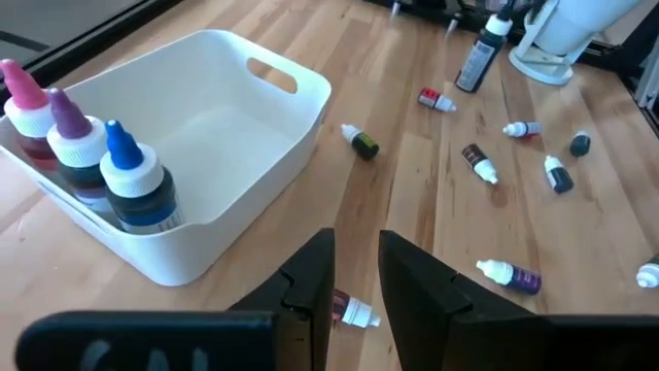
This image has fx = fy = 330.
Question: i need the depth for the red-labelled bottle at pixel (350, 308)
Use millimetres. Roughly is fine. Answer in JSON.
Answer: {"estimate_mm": 228}

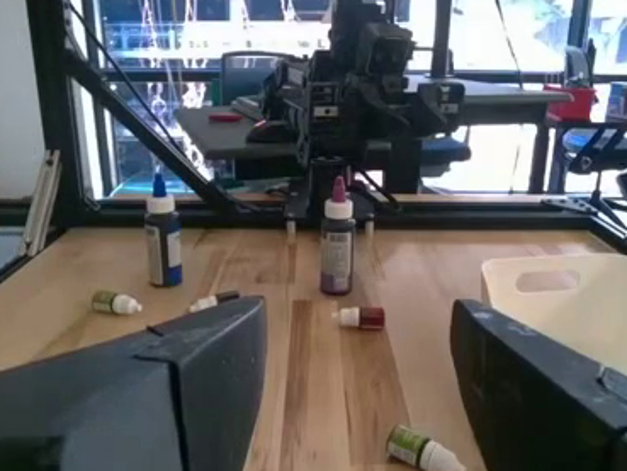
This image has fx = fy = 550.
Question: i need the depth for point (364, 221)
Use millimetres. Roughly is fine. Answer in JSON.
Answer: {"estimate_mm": 741}

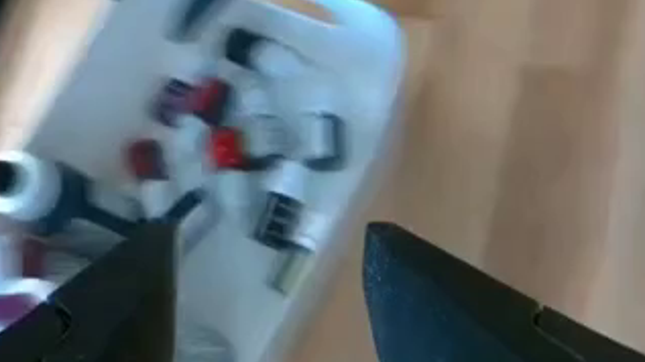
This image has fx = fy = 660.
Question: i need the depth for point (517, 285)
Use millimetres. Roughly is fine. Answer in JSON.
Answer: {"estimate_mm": 297}

